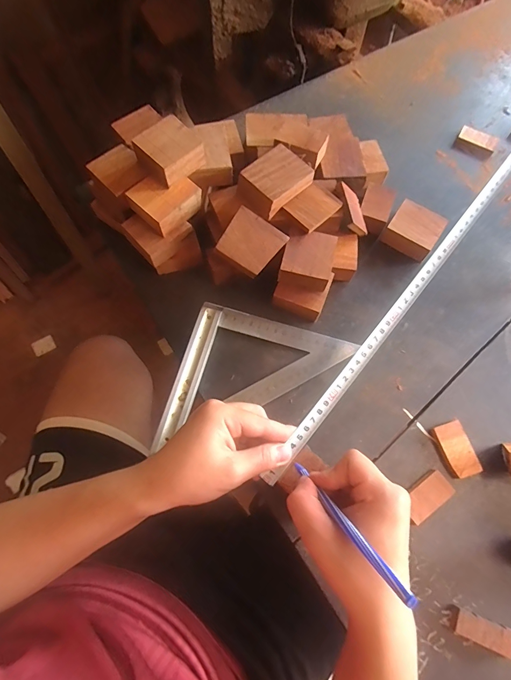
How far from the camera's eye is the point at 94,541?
1.036 feet

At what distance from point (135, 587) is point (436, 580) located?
12.30 inches

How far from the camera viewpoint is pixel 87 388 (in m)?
0.615

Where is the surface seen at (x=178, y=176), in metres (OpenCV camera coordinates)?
(-0.081, -0.174, 0.390)

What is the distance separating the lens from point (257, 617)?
0.446 metres

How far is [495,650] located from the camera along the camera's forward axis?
12.89 inches

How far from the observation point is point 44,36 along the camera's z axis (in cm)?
101.6

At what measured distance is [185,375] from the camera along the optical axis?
1.307 ft

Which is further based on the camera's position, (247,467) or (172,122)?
(172,122)

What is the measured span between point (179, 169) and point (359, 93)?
369 mm

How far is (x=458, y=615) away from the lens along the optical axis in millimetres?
336

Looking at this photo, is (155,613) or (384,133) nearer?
(155,613)

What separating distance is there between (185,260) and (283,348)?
0.163 metres

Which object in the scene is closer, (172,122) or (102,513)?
(102,513)

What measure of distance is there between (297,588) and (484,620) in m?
0.206

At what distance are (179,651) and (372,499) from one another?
0.268 metres

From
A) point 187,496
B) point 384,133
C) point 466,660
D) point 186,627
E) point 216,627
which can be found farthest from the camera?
point 384,133

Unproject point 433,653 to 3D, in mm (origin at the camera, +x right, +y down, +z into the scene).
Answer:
(161, 284, 333)

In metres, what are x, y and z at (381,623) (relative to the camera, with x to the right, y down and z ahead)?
(0.084, 0.190, 0.246)

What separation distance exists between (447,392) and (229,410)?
261mm

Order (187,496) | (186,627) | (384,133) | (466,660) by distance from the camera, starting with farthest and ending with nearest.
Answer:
(384,133) → (186,627) → (466,660) → (187,496)

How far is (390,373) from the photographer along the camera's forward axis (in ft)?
1.379

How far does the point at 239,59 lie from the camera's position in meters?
0.739
